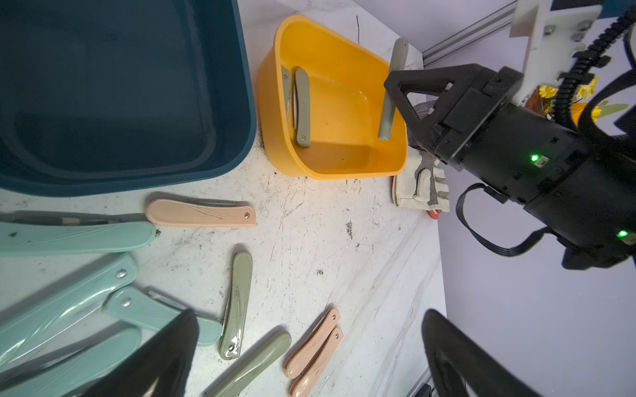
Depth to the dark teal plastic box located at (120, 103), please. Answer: about 18.3 centimetres
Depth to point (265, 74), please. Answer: about 23.2 centimetres
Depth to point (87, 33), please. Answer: about 17.3 centimetres
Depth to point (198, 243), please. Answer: about 21.7 centimetres
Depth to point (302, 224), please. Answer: about 30.0 centimetres
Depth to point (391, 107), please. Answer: about 22.9 centimetres
